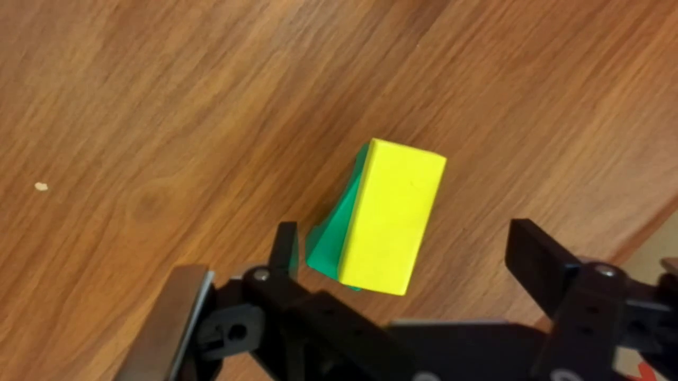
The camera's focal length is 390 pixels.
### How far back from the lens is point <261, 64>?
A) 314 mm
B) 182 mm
B) 182 mm

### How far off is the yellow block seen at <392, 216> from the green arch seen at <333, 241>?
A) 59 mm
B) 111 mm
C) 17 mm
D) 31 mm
D) 31 mm

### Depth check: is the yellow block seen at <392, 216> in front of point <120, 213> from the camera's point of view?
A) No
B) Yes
B) Yes

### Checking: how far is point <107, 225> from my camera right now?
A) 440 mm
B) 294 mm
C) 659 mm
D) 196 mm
D) 196 mm

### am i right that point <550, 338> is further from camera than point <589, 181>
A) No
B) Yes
A) No

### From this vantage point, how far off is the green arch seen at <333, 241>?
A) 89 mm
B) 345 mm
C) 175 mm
C) 175 mm

